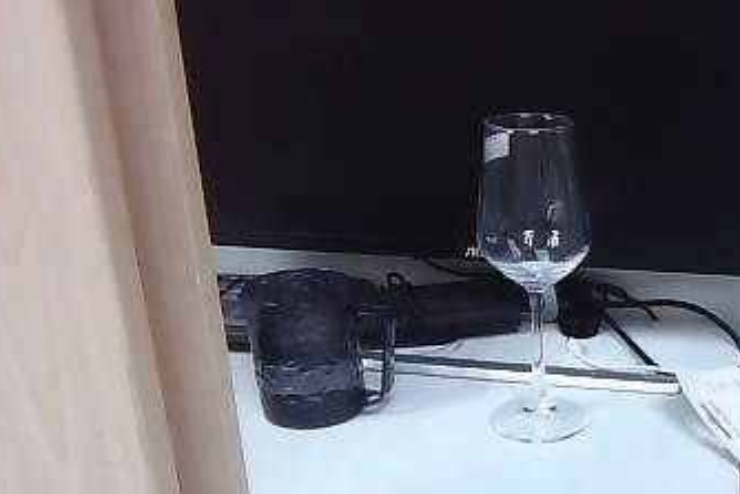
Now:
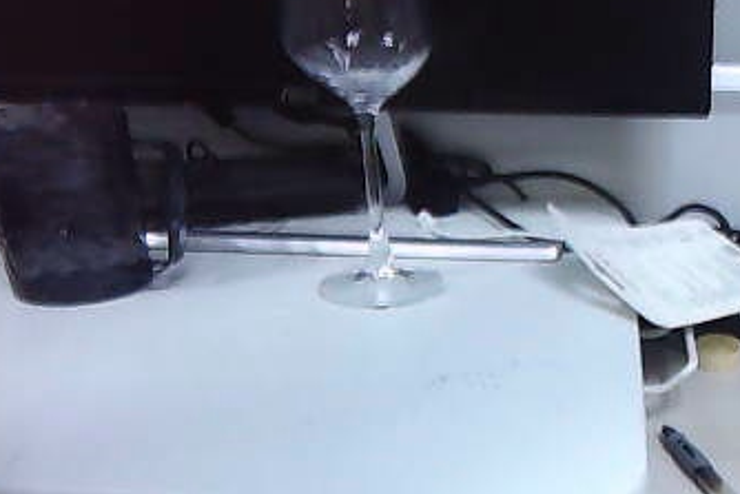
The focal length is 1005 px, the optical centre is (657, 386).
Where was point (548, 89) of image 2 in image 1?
[678, 253]
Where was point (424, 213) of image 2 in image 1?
[572, 339]
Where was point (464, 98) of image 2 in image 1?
[610, 257]
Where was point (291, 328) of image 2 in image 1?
[471, 461]
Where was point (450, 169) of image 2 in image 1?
[594, 294]
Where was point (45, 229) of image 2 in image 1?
[294, 374]
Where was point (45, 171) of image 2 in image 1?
[298, 333]
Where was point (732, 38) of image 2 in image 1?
out of view
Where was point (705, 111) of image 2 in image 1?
out of view
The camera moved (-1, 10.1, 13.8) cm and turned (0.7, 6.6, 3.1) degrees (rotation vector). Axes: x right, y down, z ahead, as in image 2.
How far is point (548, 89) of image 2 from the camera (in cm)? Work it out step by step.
Match in image 1: (678, 253)
Lens distortion: small
Without the rotation = (678, 253) rotated by (-0.7, -6.6, -3.1) degrees = (555, 267)
Shift in y = 267 − 89 = 178 px
Pixels from centre = 267 − 386 = -119 px
Depth = (focal length × move down − pixels from centre × move ahead) / shift = (1005 × 10.1 − (-119) × 13.8) / 178 = (10150.5 − (-1642.2)) / 178 = 11792.7 / 178 = 66.3 cm
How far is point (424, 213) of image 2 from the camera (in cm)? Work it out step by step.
Match in image 1: (572, 339)
Lens distortion: small
Without the rotation = (572, 339) rotated by (-0.7, -6.6, -3.1) degrees = (452, 359)
Shift in y = 359 − 213 = 146 px
Pixels from centre = 359 − 386 = -27 px
Depth = (focal length × move down − pixels from centre × move ahead) / shift = (1005 × 10.1 − (-27) × 13.8) / 146 = (10150.5 − (-372.6)) / 146 = 10523.1 / 146 = 72.1 cm
